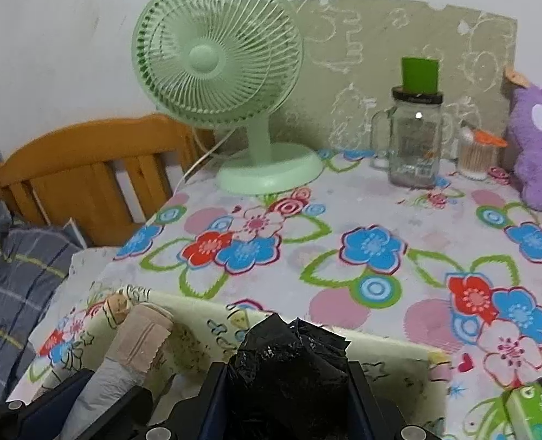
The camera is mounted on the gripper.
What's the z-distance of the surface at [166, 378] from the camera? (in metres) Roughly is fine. 0.22 metres
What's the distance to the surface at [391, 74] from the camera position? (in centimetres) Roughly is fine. 50 centimetres
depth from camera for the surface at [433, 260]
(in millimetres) 319 millimetres
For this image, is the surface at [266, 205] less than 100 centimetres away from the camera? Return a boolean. True
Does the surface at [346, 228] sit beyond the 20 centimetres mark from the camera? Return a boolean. True
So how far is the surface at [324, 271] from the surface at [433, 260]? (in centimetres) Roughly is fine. 12 centimetres
